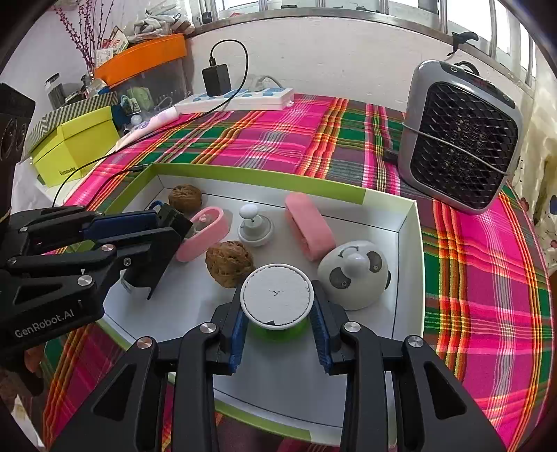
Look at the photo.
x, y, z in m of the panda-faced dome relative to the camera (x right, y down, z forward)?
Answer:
[0.042, 0.023, 0.110]
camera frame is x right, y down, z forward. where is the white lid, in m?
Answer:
[0.000, 0.028, 0.094]
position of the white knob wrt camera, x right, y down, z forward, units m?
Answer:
[-0.014, -0.003, 0.141]
